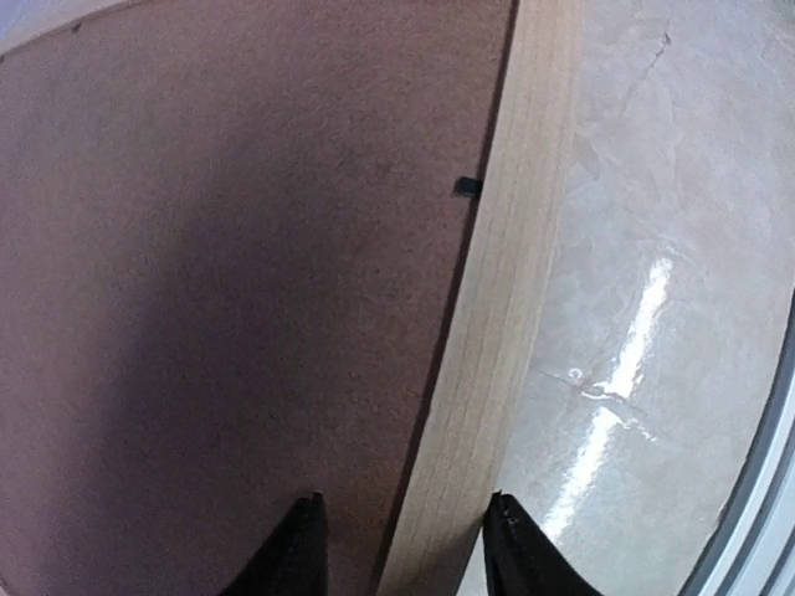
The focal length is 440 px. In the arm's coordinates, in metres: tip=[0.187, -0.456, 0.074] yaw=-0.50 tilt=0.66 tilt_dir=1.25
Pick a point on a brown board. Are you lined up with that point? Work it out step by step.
Brown board: pixel (186, 311)
Where the gripper would land, going straight down: (404, 515)
Offset right in the picture: about -0.061 m
Offset up in the picture: about 0.052 m
Picture right, in the arm's axes = (cos(yaw), sin(yaw)) = (cos(-0.50), sin(-0.50)) = (0.878, -0.479)
Picture up, in the arm's axes = (-sin(yaw), cos(yaw)) = (0.479, 0.878)
Move = offset right * picture right + offset up * picture up = -0.061 * (0.878, -0.479) + 0.052 * (0.479, 0.878) = (-0.029, 0.075) m
New position = tip + move = (0.187, -0.456) + (-0.029, 0.075) = (0.158, -0.381) m
Length of the move = sqrt((-0.029)^2 + 0.075^2) = 0.080 m
Lined up (within 0.02 m)? 0.080 >= 0.02, so no
